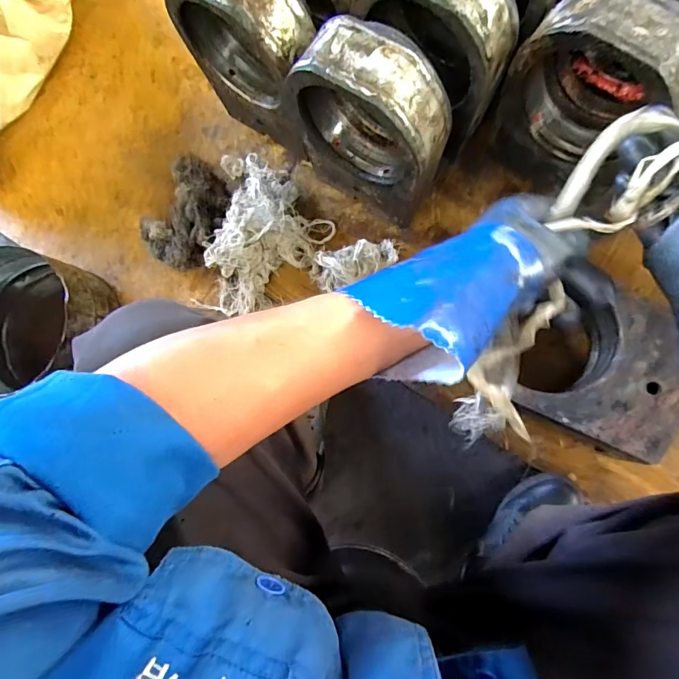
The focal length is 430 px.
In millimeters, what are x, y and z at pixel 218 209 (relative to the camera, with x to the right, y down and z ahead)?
(-241, -258, 842)

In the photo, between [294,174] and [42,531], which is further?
[294,174]

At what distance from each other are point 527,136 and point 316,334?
2.070 feet

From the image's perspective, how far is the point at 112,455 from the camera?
0.200 m

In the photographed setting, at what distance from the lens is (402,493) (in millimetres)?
738

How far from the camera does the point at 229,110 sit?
2.848ft

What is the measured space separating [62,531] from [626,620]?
0.390m

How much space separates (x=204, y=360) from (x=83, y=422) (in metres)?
0.065

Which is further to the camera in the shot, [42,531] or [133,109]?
[133,109]

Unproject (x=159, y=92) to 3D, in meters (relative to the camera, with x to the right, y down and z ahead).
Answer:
(-0.382, -0.524, 0.899)

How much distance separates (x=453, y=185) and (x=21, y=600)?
82.8cm

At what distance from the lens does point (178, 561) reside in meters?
0.237

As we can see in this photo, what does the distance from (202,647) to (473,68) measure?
2.229 ft

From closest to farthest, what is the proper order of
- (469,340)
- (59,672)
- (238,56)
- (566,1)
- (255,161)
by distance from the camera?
(59,672), (469,340), (566,1), (238,56), (255,161)

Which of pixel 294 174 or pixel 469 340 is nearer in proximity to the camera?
pixel 469 340

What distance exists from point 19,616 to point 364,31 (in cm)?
62.0

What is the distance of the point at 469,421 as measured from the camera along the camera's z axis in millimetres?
372

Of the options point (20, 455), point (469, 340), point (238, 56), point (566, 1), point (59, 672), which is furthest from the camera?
point (238, 56)

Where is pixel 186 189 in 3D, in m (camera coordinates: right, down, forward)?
(-0.298, -0.292, 0.827)

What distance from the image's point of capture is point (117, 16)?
93.1cm

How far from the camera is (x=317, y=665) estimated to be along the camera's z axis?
0.215 meters

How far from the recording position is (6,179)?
0.909m

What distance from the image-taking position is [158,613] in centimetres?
21.4
